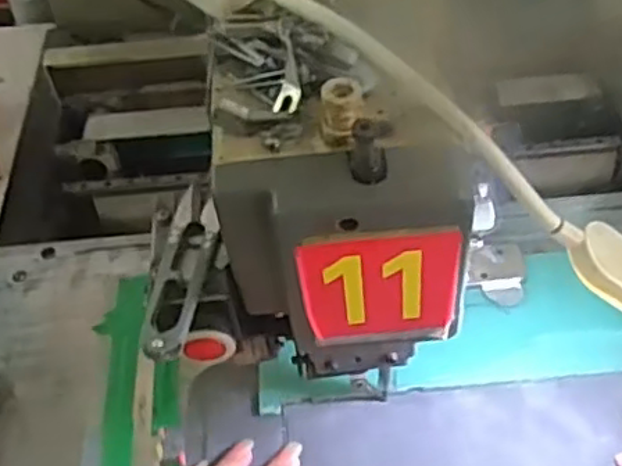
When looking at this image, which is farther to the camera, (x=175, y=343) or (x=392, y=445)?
(x=392, y=445)

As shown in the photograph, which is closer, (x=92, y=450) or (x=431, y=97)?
(x=431, y=97)

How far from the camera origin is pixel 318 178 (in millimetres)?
310

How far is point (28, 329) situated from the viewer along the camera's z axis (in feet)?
1.848

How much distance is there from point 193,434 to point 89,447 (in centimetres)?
6.6

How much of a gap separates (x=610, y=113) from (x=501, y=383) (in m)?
0.318

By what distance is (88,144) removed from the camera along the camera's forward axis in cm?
70.2

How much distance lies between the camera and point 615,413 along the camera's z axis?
18.65 inches

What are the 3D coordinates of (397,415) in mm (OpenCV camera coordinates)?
(55, 116, 489)

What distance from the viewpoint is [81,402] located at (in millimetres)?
518

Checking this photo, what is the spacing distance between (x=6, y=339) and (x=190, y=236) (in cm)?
25.7

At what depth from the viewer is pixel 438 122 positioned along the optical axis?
0.323m

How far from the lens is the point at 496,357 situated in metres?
0.507

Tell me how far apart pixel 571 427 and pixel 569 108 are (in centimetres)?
32.4

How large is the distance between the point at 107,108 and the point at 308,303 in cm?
47.4

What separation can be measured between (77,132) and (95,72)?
8.7cm

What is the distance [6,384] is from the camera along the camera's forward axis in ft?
1.751

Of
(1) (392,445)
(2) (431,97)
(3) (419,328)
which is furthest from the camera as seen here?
(1) (392,445)

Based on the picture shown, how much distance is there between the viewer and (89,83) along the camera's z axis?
685 mm

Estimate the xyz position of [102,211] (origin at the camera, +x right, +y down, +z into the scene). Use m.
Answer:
(-0.179, -0.018, 0.682)

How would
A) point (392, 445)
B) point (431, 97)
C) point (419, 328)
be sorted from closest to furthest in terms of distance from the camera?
point (431, 97) → point (419, 328) → point (392, 445)

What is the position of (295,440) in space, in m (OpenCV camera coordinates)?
(-0.010, 0.130, 0.482)
